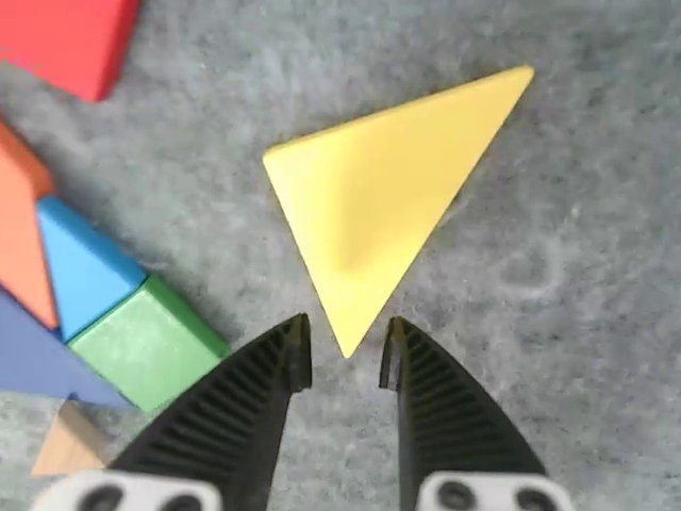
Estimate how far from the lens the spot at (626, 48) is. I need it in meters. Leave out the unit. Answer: 0.117
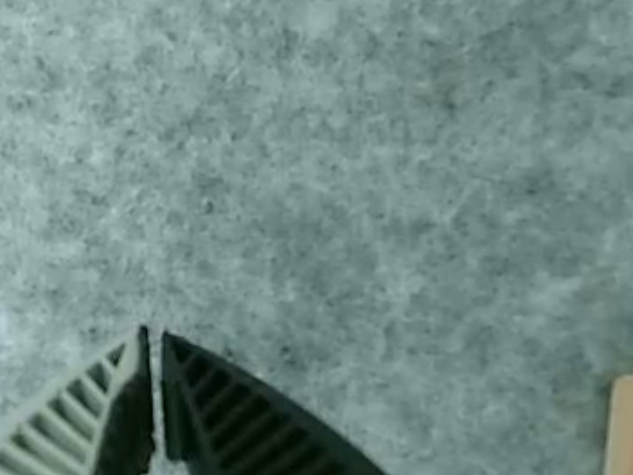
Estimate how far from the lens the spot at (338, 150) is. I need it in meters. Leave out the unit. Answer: 0.148
